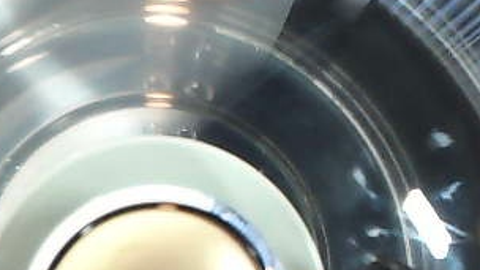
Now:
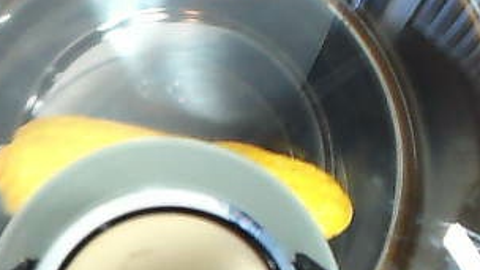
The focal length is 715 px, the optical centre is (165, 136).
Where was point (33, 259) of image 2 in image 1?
moved
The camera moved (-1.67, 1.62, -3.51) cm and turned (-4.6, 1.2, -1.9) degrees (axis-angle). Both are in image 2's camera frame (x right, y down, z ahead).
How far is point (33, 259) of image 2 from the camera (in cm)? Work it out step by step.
In image 1: it moved, so can't triangulate
Depth ≈ 12.3 cm
